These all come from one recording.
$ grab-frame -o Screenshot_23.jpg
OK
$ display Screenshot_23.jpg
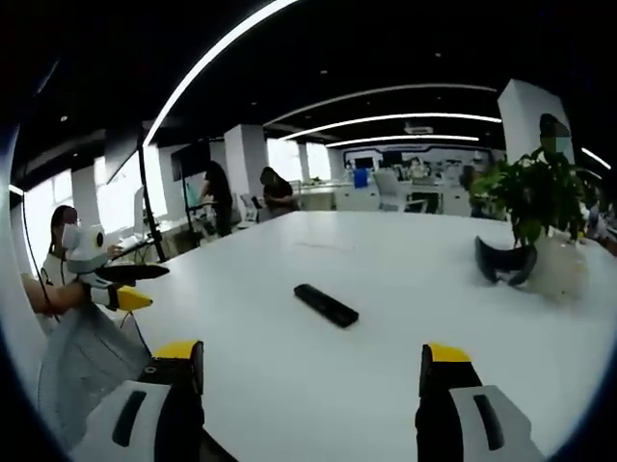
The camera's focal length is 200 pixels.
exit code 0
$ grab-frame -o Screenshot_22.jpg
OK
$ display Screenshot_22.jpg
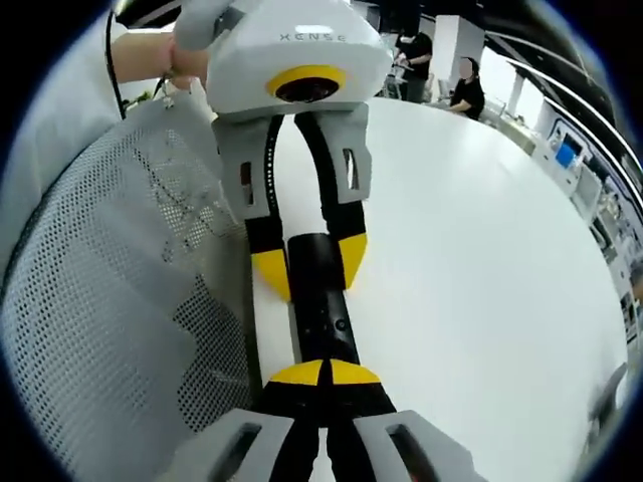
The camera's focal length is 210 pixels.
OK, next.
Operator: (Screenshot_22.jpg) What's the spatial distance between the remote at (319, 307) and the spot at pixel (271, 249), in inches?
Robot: ~2.2 inches
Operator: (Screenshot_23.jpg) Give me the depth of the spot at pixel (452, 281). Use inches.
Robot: 13.6 inches, roughly.
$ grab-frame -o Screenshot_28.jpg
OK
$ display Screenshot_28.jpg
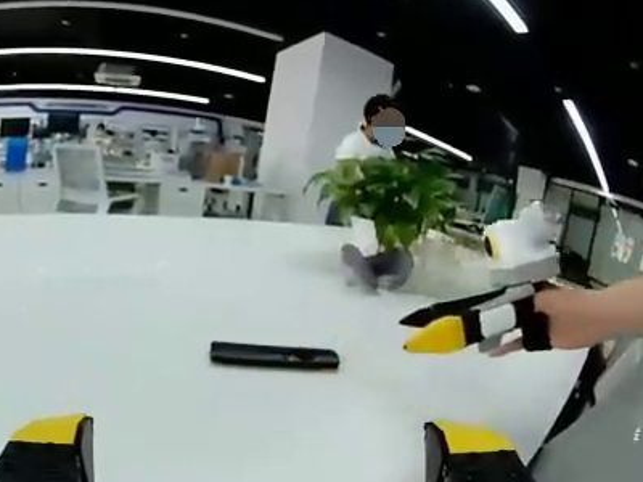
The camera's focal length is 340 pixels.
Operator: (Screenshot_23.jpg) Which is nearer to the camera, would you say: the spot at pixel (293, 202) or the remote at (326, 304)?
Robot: The remote at (326, 304) is closest.
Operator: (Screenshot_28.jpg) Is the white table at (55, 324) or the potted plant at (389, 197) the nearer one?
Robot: The closer one is the white table.
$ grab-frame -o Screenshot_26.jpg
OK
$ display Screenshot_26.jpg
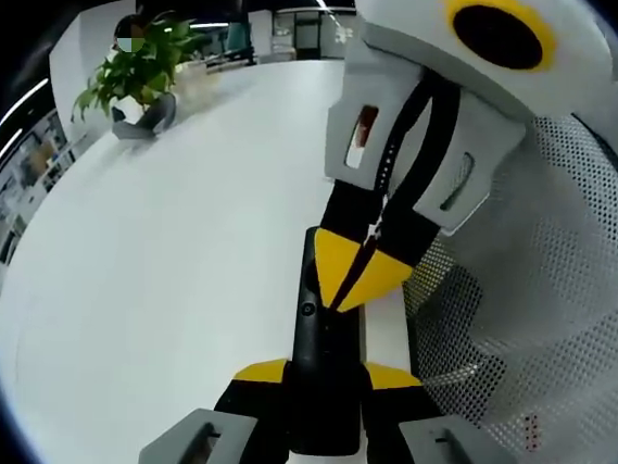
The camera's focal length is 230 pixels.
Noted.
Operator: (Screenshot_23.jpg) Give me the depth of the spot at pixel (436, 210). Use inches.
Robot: It's about 77.7 inches away.
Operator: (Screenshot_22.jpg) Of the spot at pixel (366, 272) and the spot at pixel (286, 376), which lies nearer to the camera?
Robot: The spot at pixel (286, 376) is nearer.
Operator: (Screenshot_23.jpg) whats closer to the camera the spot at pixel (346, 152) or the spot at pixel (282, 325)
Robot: Should be the spot at pixel (282, 325).
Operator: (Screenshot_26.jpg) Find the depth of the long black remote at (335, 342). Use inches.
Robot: 5.0 inches from the camera.
